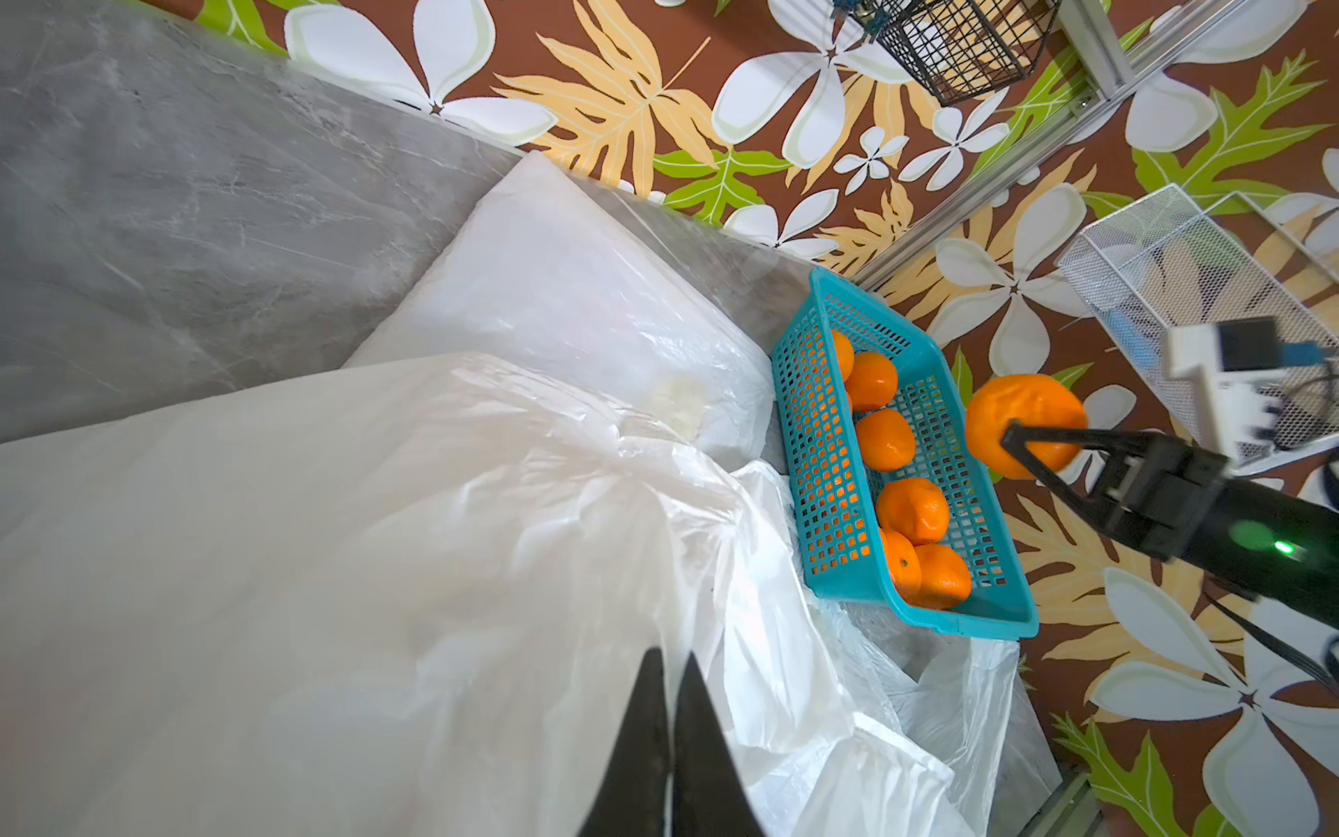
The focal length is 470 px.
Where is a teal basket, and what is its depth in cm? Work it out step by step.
Position in the image: (834, 486)
Opposite edges: (811, 286), (933, 630)
Span in the image = √((933 − 811)² + (630 − 286)²) = 365 px
Real span ≈ 31.5 cm
Depth = focal length × real span / span in the image = 470 × 31.5 / 365 = 40.6 cm
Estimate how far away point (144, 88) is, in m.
0.310
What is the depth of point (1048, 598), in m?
0.635
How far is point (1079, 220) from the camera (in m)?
0.636
